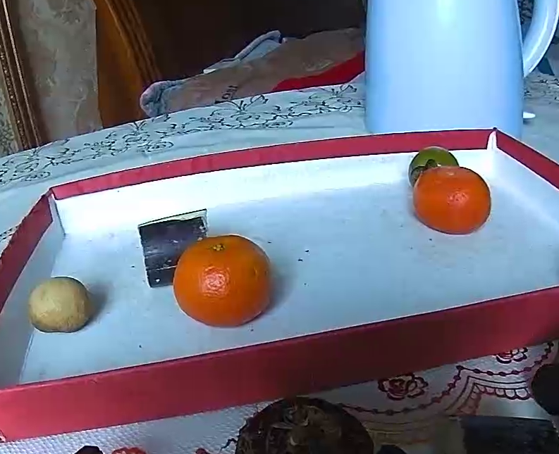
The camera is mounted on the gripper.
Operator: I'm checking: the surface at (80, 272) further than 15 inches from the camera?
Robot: nope
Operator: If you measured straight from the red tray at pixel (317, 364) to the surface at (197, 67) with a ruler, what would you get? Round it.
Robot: about 50 inches
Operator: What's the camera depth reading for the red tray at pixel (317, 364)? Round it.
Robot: about 7 inches
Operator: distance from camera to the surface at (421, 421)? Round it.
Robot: about 7 inches
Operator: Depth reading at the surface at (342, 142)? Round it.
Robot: about 14 inches
